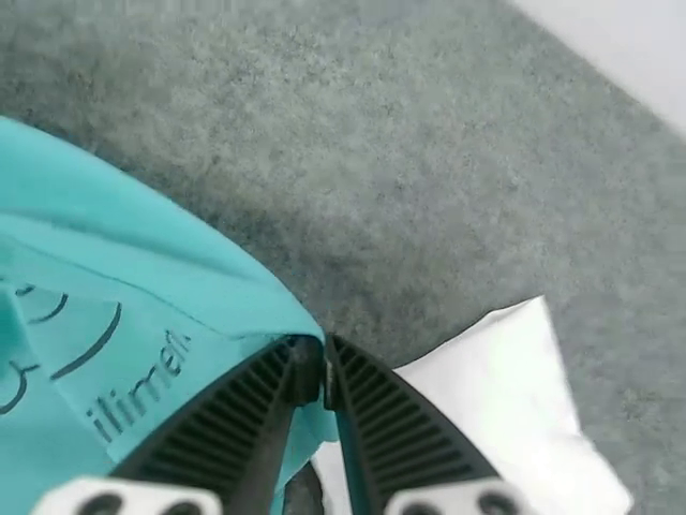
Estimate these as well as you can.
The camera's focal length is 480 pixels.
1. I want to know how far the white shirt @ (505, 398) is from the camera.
292 millimeters
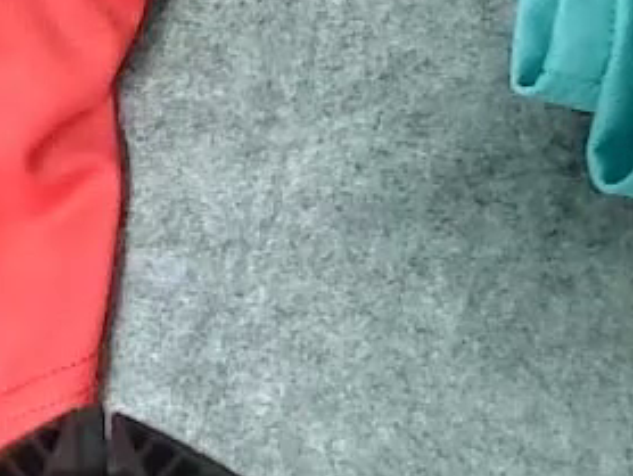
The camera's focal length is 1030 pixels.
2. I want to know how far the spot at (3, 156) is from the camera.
215 millimeters
